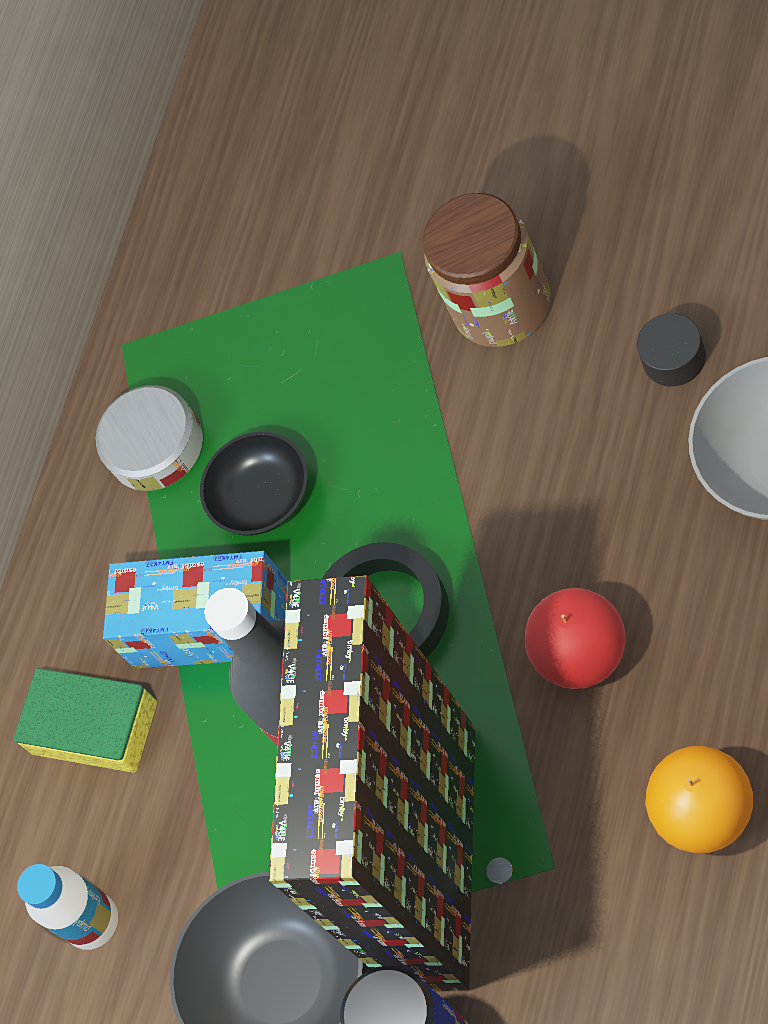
(1) would the bottle seen at <68, 905> be more than 0.02m across
Yes or no?
Solution: yes
(2) narrower than 0.05m, the can seen at <149, 438>? Yes or no?
Solution: no
